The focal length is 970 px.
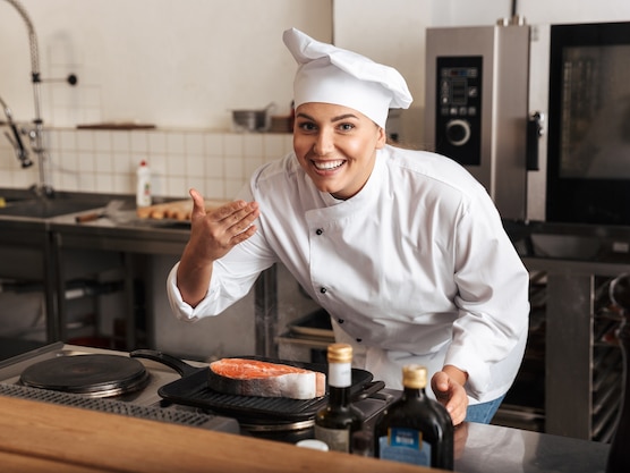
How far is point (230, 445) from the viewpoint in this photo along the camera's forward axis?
4.26ft

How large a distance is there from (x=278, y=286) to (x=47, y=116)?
1819 mm

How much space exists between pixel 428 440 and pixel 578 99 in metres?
2.33

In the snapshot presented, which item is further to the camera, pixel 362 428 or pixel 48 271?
pixel 48 271

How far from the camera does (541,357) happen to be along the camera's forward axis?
355 centimetres

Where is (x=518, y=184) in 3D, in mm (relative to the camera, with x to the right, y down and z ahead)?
(733, -188, 3517)

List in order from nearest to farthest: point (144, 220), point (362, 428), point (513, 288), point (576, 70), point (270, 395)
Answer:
point (362, 428), point (270, 395), point (513, 288), point (576, 70), point (144, 220)

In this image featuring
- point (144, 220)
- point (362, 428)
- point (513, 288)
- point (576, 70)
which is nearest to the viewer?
point (362, 428)

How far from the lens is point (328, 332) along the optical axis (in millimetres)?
3777

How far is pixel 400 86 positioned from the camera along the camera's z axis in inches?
86.7

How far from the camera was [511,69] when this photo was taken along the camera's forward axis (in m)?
3.45

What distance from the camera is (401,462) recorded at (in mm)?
1296

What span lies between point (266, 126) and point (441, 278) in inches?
88.7

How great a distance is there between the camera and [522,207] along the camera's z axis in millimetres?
3525

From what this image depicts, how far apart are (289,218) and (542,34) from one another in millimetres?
1434

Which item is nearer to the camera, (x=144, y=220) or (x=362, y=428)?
(x=362, y=428)

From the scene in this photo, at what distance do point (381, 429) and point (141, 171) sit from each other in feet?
11.2

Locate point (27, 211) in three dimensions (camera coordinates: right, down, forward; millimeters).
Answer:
(-1426, -124, 4811)

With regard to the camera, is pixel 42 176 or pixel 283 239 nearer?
pixel 283 239

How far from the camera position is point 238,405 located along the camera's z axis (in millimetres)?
1662

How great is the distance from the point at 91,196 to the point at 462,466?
12.0 ft

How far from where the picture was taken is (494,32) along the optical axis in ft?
11.3

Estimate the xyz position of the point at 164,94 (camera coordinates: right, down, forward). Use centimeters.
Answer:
(-74, -70, 477)
